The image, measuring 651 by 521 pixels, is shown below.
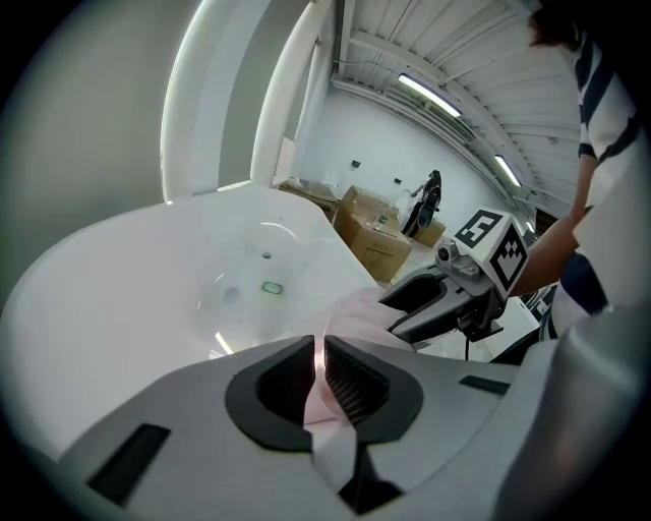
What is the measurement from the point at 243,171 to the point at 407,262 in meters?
2.280

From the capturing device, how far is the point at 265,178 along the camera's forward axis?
1376mm

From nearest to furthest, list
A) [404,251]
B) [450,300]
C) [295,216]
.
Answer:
1. [450,300]
2. [295,216]
3. [404,251]

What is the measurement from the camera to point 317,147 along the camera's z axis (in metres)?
2.890

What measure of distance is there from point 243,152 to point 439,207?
4535 millimetres

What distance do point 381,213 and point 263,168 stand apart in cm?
117.6

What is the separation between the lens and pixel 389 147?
278.5cm

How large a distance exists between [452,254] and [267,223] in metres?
1.070

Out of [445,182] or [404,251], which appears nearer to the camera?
[404,251]

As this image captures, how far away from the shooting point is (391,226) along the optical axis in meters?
1.441

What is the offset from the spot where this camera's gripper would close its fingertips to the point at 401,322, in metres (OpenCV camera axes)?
(0.083, 0.015, 0.045)

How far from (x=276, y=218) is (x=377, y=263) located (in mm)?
904

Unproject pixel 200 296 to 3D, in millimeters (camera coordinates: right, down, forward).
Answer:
(-545, 163, 591)

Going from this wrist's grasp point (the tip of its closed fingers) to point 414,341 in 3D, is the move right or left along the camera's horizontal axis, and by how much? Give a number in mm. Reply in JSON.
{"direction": "right", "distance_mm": 93}

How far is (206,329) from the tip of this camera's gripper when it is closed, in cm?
68.1

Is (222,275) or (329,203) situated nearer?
(222,275)

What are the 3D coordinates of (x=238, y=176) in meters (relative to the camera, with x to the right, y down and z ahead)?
(-0.700, -0.728, 1.132)

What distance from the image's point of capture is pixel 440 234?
120.09 inches

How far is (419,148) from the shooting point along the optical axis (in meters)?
2.693

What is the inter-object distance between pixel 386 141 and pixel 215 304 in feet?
13.226

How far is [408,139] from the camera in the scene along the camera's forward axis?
2.634m

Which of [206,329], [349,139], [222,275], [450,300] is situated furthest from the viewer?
[349,139]

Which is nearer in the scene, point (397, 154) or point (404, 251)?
point (404, 251)

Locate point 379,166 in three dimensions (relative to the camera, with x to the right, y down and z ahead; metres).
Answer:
(1.365, -2.164, 3.049)

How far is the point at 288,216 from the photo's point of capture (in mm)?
1038

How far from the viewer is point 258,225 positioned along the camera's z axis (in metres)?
1.022

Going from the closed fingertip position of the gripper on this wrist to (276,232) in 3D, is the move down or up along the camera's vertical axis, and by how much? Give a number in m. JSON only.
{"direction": "up", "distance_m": 0.257}
